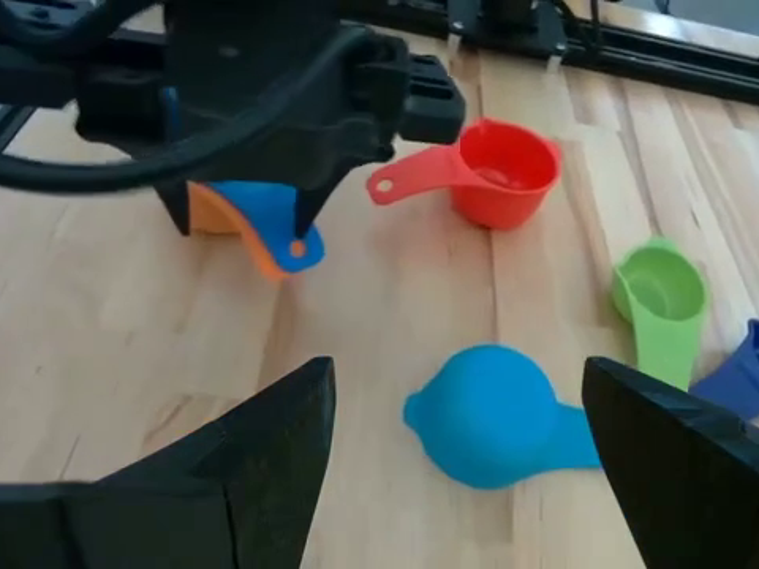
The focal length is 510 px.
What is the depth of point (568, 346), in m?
0.33
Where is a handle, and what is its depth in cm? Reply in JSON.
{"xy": [427, 171], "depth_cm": 34.0}
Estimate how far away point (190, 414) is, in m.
0.26
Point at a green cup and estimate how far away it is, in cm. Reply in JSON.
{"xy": [660, 286], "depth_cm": 35.6}
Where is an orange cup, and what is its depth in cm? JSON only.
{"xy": [497, 168], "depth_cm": 40.2}
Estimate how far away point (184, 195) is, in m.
0.24
